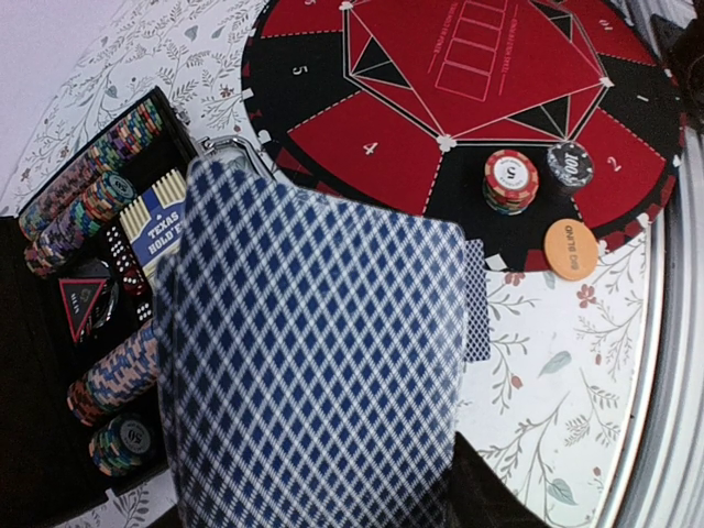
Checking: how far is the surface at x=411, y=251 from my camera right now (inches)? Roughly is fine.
about 3 inches

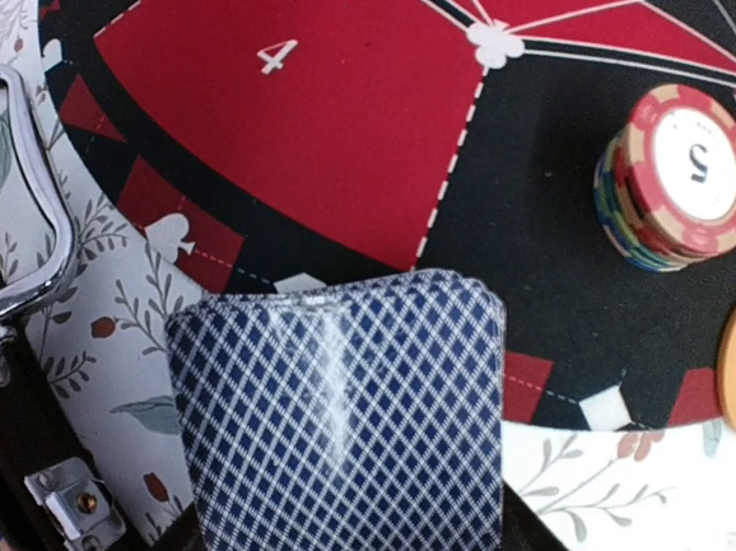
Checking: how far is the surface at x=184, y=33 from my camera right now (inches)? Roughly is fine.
about 4 inches

